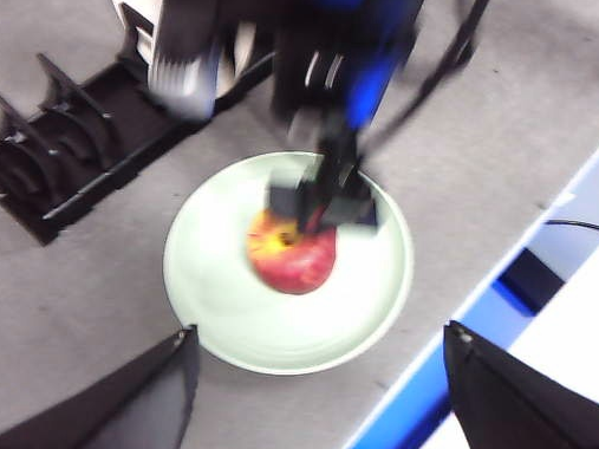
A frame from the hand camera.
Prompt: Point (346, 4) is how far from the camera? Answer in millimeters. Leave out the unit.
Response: 241

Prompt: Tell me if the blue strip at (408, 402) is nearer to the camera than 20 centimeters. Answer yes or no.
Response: no

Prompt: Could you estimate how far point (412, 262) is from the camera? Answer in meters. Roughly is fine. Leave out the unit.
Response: 0.45

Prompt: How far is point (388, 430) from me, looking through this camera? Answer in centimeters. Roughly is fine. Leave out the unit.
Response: 40

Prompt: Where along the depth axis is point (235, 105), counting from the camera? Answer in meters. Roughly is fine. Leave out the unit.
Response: 0.55

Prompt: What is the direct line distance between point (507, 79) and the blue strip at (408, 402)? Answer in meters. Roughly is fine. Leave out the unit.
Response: 0.34

